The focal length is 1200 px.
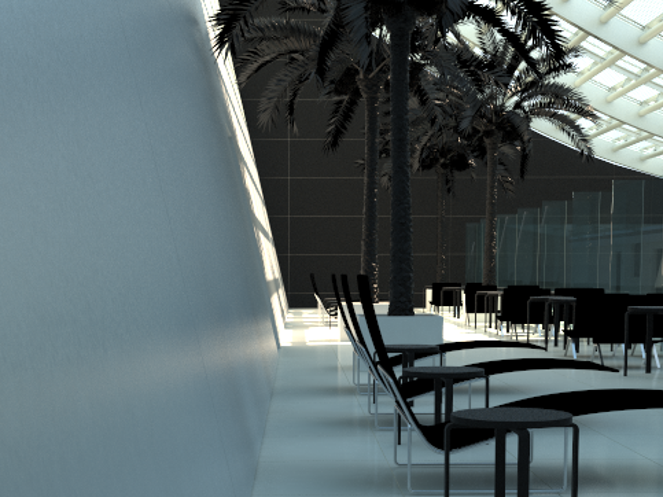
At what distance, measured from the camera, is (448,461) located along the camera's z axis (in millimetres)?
5448

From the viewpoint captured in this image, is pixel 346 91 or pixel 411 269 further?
pixel 346 91

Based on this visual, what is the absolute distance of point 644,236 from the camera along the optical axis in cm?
1982

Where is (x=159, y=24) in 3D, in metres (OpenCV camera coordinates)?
(-1.09, -1.39, 7.85)

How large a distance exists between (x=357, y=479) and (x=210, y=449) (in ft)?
6.87

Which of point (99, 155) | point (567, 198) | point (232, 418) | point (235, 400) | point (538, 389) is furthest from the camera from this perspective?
point (567, 198)

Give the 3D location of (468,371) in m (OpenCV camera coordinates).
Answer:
(0.91, 0.82, 7.90)

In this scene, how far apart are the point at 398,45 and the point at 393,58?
15 centimetres

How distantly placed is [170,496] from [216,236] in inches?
205

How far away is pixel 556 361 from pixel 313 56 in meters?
10.2

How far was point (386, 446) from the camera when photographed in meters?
7.94

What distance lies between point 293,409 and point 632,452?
3.37 metres

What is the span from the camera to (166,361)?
13.2ft

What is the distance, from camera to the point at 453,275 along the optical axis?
39476 mm

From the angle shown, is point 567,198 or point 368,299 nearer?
point 368,299

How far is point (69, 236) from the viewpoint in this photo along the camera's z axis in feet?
9.14

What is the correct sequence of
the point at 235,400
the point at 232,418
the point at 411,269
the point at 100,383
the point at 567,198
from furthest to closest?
the point at 567,198
the point at 411,269
the point at 235,400
the point at 232,418
the point at 100,383

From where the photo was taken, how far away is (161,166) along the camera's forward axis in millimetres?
5548

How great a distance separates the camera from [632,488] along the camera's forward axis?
638 centimetres

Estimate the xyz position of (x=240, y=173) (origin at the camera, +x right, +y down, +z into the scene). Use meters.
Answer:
(-1.40, -1.11, 18.76)

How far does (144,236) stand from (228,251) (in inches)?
213

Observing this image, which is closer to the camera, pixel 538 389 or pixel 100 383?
pixel 100 383

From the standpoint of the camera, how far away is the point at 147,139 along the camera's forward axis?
521 centimetres
